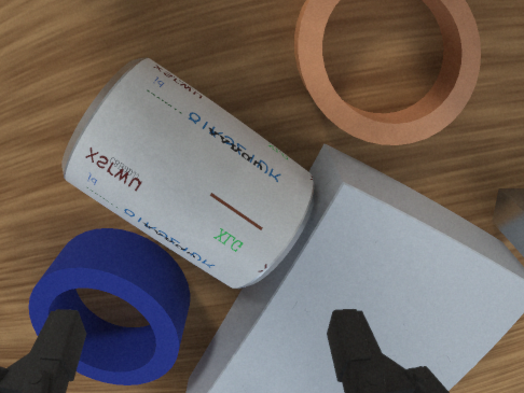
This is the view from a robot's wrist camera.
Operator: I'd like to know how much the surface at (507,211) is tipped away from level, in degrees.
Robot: 90°
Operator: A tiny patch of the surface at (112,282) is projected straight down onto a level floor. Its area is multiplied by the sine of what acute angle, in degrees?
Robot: 90°
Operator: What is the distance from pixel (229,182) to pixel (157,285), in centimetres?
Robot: 10 cm
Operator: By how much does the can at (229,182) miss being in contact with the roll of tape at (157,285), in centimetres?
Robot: 3 cm
